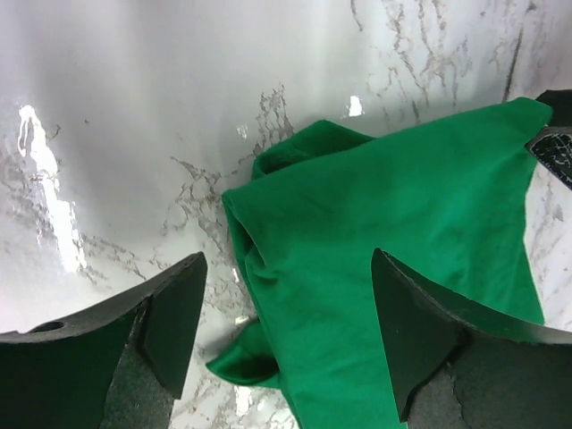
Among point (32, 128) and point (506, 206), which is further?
point (506, 206)

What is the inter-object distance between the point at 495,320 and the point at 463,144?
0.117 meters

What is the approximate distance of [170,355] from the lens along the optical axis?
0.347 ft

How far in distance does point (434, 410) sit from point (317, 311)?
0.095 m

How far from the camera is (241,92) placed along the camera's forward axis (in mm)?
147

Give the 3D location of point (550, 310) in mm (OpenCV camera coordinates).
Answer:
(287, 104, 382)

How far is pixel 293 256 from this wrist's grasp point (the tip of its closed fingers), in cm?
0.4

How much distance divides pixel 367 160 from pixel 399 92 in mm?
53

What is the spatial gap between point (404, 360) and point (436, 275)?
95 millimetres

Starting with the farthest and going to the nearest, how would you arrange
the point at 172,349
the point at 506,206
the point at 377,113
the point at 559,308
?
1. the point at 559,308
2. the point at 506,206
3. the point at 377,113
4. the point at 172,349

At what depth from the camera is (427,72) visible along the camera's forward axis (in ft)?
0.601

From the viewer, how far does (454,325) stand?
2.90 inches

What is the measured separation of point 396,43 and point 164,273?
0.487 ft

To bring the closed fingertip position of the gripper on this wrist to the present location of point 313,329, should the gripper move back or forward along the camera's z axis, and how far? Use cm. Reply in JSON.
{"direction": "forward", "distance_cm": 2.9}

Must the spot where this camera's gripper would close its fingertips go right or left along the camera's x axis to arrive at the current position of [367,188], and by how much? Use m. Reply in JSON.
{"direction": "right", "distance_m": 0.034}

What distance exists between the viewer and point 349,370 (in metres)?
0.195

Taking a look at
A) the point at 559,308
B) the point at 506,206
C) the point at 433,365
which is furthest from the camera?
the point at 559,308

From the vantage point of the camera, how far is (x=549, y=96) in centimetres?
20.8

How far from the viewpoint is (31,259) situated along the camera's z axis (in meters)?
0.139

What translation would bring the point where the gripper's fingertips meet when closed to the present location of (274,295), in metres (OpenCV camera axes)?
(-0.006, 0.019, 0.016)

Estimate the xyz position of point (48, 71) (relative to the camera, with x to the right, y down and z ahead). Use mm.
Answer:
(-82, -49, 117)

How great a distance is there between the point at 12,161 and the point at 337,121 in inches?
5.29

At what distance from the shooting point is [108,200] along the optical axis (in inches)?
5.62

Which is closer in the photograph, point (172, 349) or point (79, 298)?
point (172, 349)

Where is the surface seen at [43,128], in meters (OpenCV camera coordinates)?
(-0.088, -0.031, 0.123)

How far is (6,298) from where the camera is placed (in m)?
0.141

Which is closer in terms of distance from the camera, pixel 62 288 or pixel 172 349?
pixel 172 349
